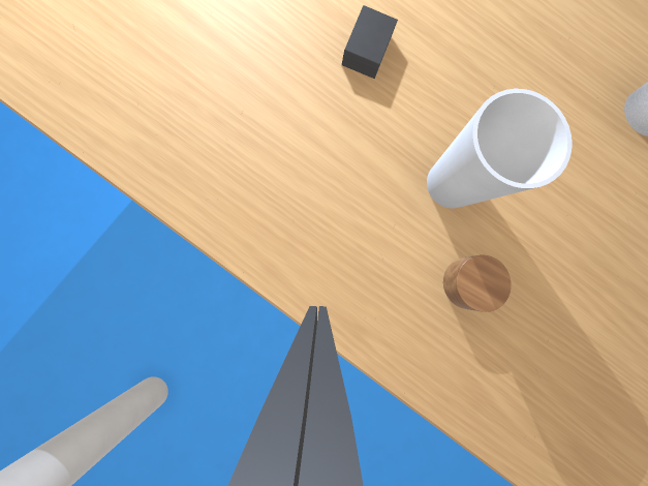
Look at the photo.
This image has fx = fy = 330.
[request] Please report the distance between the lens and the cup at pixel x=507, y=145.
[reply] ~25.6 centimetres
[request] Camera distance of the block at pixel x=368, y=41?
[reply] ~29.4 centimetres
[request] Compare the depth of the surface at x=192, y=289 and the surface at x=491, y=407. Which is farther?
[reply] The surface at x=192, y=289
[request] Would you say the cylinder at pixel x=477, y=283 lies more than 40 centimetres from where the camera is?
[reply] No
